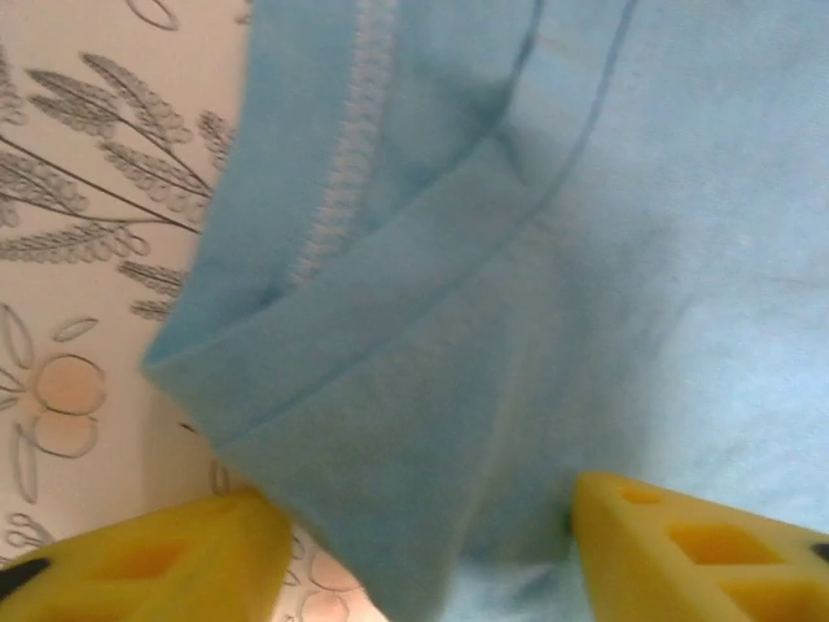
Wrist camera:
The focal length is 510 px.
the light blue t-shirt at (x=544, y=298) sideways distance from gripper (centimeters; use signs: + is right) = 2.2
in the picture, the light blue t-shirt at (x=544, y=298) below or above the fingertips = above
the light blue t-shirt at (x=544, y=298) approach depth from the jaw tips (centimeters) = 1.8
